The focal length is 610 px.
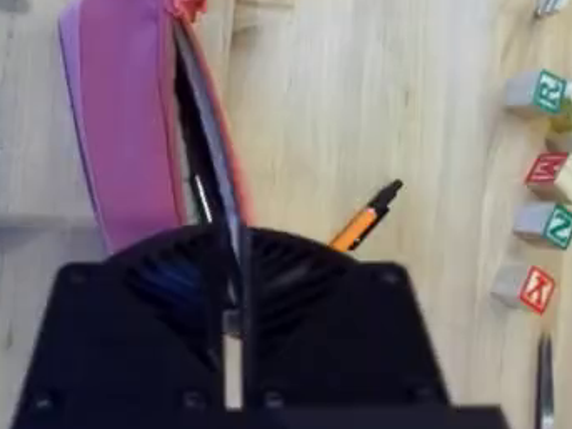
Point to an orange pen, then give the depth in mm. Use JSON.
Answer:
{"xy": [366, 217], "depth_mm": 447}

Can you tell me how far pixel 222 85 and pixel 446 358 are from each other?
27.3 centimetres

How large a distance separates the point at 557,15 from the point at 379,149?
21.6 cm

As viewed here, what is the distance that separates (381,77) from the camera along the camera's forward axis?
45.9 centimetres

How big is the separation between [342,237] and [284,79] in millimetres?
120

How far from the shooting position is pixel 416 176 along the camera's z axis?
1.565 ft

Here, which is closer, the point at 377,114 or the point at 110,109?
the point at 110,109

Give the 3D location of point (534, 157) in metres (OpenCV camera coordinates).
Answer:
(0.206, -0.048, 0.530)

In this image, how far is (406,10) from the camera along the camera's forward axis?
467 millimetres

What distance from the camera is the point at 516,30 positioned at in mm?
517

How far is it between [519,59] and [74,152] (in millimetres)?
369

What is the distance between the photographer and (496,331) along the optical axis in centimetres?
51.7

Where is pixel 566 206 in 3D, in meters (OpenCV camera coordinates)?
(0.225, -0.008, 0.518)

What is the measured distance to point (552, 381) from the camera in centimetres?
54.6

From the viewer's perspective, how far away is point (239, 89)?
0.409m

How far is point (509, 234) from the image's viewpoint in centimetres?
52.0

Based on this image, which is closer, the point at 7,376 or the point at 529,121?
the point at 7,376

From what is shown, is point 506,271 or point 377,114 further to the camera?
point 506,271
